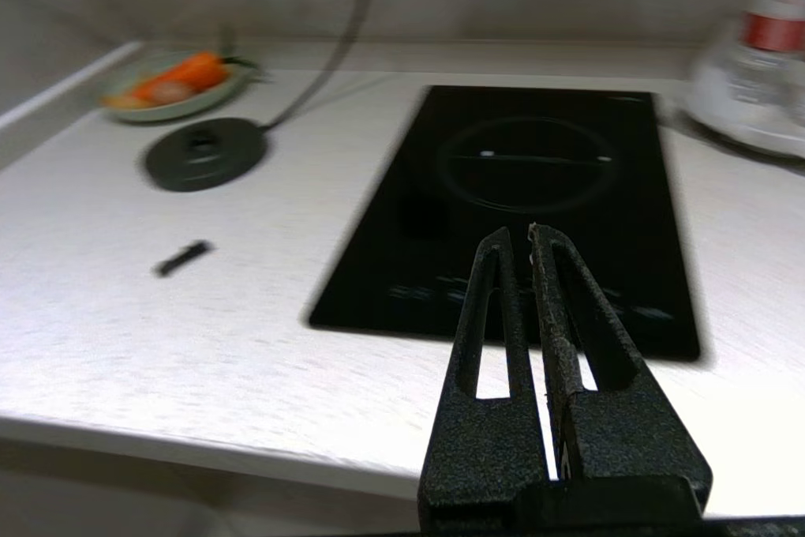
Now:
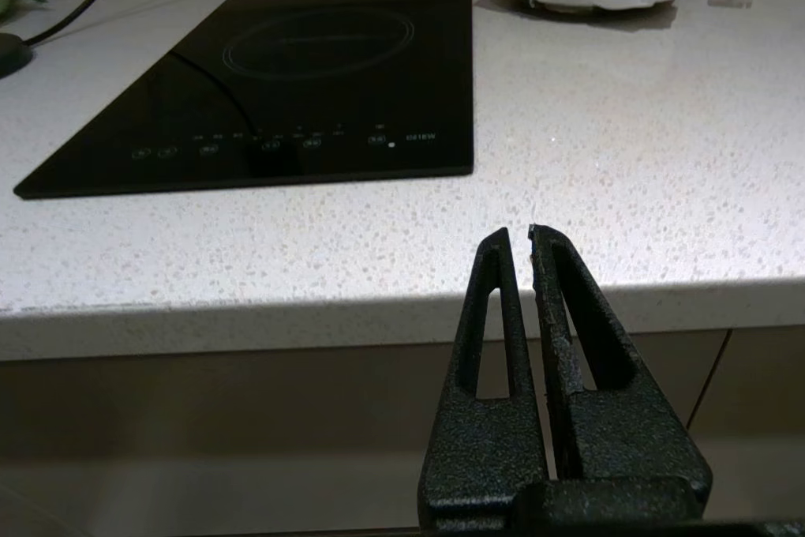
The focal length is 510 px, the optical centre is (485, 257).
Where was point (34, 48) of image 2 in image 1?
[268, 135]
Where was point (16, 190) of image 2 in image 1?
[300, 315]
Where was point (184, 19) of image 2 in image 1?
[389, 108]
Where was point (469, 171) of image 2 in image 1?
[698, 359]
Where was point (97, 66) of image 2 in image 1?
[329, 164]
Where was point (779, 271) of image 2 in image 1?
out of view
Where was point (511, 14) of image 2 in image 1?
[706, 144]
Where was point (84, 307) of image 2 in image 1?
[389, 467]
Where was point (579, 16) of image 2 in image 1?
[779, 159]
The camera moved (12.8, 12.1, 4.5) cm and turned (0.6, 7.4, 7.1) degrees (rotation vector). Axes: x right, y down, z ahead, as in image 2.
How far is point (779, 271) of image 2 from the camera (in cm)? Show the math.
Same point in image 1: out of view, so can't triangulate
Estimated depth ≈ 26.3 cm
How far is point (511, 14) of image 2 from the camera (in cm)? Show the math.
Same point in image 1: (706, 144)
Lens distortion: small
Without the rotation = (706, 144) rotated by (-0.6, -7.4, -7.1) degrees = (617, 133)
Shift in y = 133 - 14 = 119 px
Pixels from centre = 133 - 257 = -124 px
Depth = (focal length * move down - pixels from centre * move ahead) / shift = (510 * 12.1 - (-124) * 4.5) / 119 = (6171 - (-558)) / 119 = 6729 / 119 = 56.5 cm
